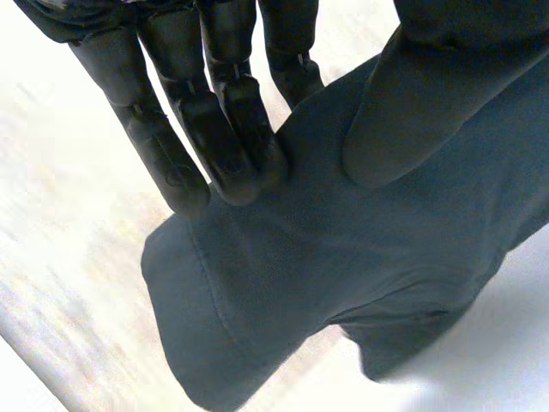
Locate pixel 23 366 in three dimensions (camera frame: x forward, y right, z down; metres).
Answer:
(0.549, -0.414, 0.260)

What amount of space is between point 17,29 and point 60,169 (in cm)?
26.3

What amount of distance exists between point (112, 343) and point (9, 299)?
185mm

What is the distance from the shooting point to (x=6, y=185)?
0.575 metres

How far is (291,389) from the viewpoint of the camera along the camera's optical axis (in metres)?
0.606

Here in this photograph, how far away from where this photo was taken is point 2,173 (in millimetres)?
576

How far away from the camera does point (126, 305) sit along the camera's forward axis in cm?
58.7

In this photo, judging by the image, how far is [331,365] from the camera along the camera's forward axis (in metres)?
0.609

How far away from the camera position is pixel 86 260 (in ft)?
1.917

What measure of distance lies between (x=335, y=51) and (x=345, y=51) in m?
0.020

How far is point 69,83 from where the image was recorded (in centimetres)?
60.4

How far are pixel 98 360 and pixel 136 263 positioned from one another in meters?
0.174

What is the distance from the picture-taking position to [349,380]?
1.735 feet

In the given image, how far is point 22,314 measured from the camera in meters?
0.562

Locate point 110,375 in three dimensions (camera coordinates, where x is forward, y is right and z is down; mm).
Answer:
(573, -284, 286)

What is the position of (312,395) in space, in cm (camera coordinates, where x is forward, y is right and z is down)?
(57.2, 6.4, 31.9)

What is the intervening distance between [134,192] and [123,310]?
8.19 inches

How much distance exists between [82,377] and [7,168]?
382 mm
